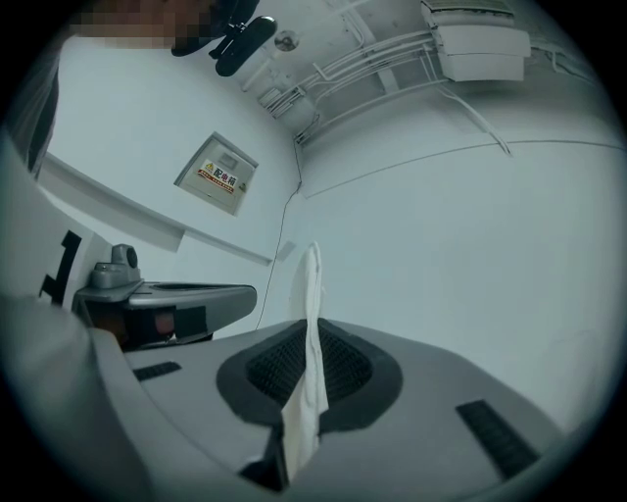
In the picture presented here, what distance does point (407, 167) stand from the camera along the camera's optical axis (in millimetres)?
790

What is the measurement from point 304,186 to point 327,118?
2.818 feet

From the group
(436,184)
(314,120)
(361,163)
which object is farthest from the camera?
(314,120)

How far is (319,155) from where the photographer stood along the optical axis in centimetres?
140.1

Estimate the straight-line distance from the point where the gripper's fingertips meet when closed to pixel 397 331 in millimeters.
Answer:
668

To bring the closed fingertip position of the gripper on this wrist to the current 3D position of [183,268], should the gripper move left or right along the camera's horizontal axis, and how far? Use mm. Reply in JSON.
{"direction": "left", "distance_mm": 726}

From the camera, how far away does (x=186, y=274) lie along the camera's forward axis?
0.68 metres

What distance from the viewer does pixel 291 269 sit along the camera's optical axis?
3.626 feet

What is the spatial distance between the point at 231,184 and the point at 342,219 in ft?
2.71

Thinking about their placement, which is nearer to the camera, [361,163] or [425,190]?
[425,190]

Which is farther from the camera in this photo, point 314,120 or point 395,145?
point 314,120

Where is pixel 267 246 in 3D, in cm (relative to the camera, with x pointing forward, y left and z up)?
(108.9, 34.6, 3.0)

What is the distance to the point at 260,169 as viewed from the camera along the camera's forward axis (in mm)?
1101

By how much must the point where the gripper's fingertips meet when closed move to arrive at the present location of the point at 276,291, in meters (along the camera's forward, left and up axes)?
(1.009, 0.282, -0.267)

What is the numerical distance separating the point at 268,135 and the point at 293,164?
1.243 ft

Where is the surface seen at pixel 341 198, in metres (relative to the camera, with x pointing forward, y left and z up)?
(1.045, -0.202, 0.382)

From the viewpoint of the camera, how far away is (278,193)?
123.4 cm

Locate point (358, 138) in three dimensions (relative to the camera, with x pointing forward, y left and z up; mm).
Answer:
(1142, -405, 1026)

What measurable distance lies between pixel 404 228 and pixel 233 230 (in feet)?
3.33

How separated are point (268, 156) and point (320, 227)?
0.84 m

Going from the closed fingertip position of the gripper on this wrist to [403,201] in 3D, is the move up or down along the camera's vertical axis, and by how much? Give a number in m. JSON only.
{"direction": "up", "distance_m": 0.333}

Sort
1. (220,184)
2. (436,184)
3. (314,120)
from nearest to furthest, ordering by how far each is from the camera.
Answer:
(436,184) → (220,184) → (314,120)

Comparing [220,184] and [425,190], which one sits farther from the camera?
[220,184]

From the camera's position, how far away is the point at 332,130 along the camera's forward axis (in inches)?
53.79

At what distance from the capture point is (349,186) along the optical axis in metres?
1.04

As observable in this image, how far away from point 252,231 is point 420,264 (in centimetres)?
103.3

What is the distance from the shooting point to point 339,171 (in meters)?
1.15
